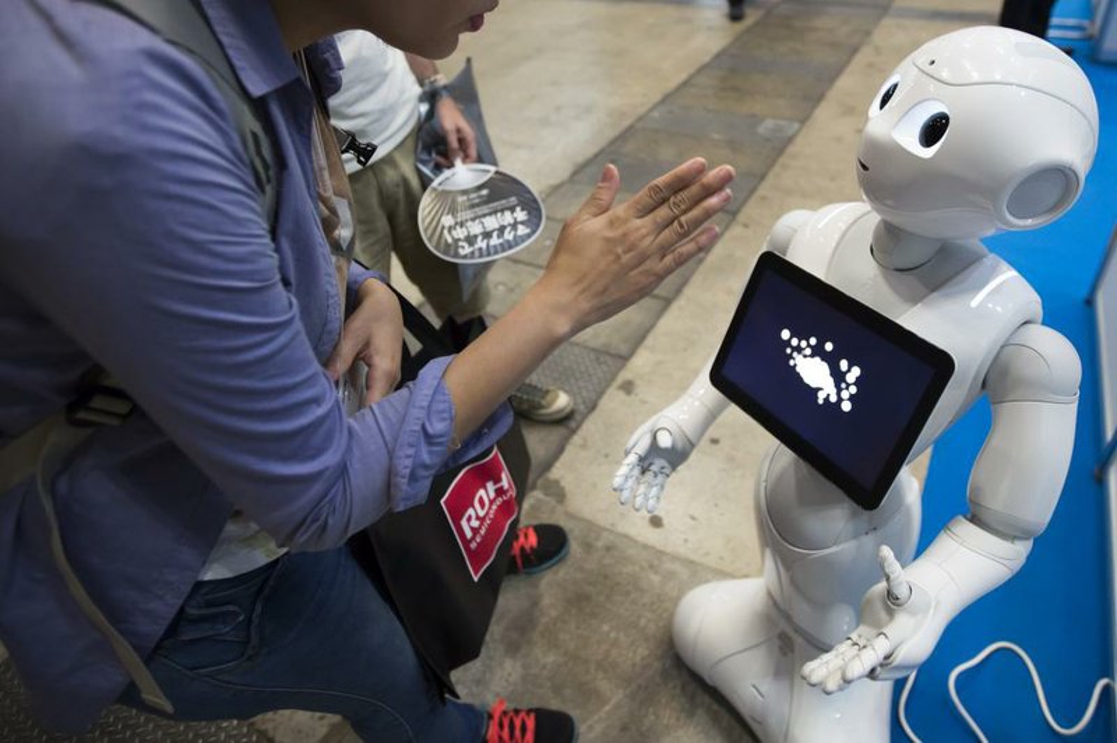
### Tell me which of the robot arm seen at (990, 523) and the shirt cuff seen at (436, 437) sits nearer to the lens.
shirt cuff

### Tell me which of the black bag seen at (448, 536) and the khaki trousers seen at (402, 236) sits nearer to the lens.
black bag

### Tell me which of the surface at (296, 106) and the surface at (1004, 324) sits nearer to the lens.
surface at (296, 106)

### Tell me which of the surface at (398, 169) and the surface at (30, 468) sits nearer to the lens.
surface at (30, 468)

### How far does the backpack buckle seen at (99, 407) lie from the point of view of this shot? In inches, please.
25.4

